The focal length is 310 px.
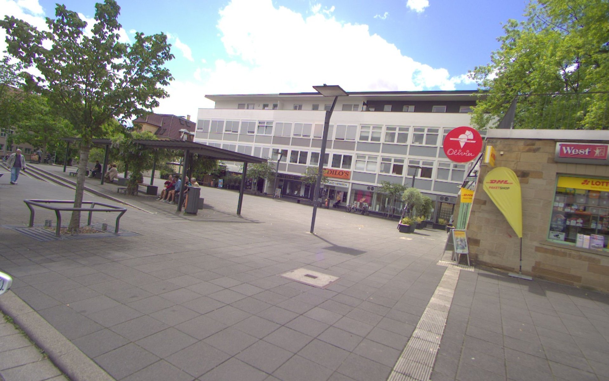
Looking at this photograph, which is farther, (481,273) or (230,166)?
(230,166)

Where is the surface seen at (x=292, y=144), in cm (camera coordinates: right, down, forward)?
(-167, -678, 4052)

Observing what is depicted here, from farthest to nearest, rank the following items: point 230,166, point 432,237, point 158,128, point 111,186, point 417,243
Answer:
point 158,128
point 230,166
point 111,186
point 432,237
point 417,243

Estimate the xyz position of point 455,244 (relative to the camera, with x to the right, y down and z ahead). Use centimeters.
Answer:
(403, 117, 842)

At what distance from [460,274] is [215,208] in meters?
12.0

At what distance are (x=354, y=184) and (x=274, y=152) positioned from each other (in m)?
12.6

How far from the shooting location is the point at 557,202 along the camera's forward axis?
25.8 ft

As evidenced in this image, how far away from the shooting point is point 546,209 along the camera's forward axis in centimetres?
774

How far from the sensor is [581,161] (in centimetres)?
741

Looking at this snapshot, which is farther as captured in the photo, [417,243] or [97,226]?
[417,243]

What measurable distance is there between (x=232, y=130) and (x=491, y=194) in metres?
41.6

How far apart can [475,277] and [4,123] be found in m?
18.1

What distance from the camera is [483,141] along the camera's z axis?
8.68 m

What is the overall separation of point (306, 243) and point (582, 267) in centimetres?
667

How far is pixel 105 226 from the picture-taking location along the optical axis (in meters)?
7.33

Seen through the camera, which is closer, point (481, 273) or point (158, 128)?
point (481, 273)

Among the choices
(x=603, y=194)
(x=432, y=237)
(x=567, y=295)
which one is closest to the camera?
(x=567, y=295)

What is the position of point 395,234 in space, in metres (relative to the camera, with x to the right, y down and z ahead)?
(4.61, 1.73, 16.03)

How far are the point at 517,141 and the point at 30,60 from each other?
11.1 metres

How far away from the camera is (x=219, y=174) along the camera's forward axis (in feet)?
162

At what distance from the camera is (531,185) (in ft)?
26.1

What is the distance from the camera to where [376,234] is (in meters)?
14.5

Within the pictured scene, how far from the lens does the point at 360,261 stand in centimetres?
743
